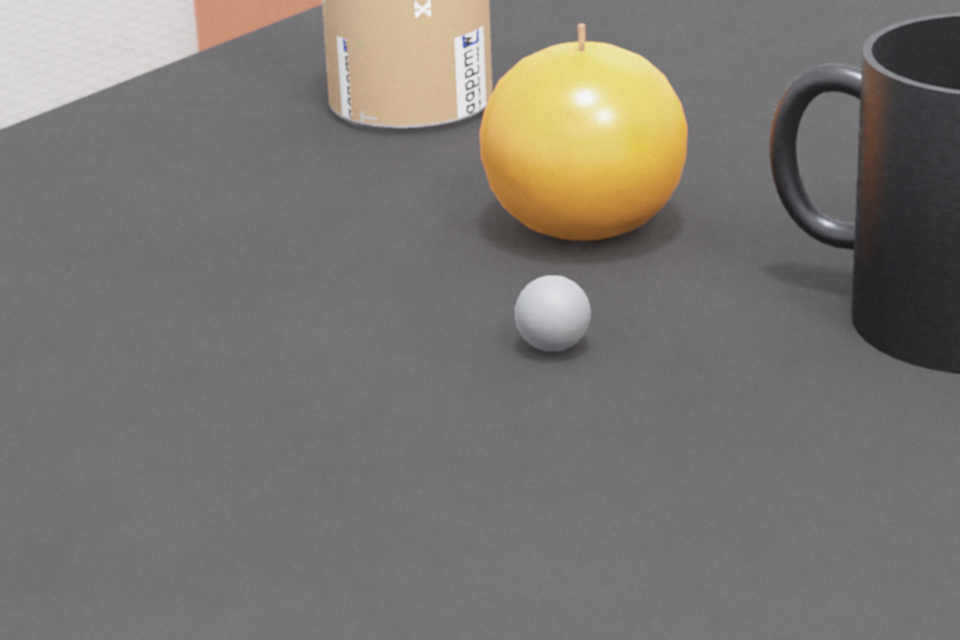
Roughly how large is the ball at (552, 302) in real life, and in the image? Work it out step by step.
Physical span ≈ 2.6 cm
Edges: (552, 276), (552, 351)
Apparent span = 351 - 276 = 75 px
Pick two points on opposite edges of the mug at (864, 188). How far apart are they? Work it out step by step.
Physical span ≈ 10.4 cm
Edges: (864, 43), (864, 340)
Apparent span = 340 - 43 = 297 px
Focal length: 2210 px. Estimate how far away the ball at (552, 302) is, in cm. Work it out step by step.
Depth = focal length × physical span / apparent span = 2210 × 2.6 / 75 = 76.6 cm
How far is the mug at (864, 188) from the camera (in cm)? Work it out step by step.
Depth = focal length × physical span / apparent span = 2210 × 10.4 / 297 = 77.4 cm
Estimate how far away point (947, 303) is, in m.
0.741
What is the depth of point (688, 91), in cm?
101.2
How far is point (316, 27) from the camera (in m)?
1.116
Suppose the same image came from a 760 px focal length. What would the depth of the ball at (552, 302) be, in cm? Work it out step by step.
Depth = focal length × physical span / apparent span = 760 × 2.6 / 75 = 26.3 cm
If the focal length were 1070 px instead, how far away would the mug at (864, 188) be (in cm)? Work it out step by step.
Depth = focal length × physical span / apparent span = 1070 × 10.4 / 297 = 37.5 cm
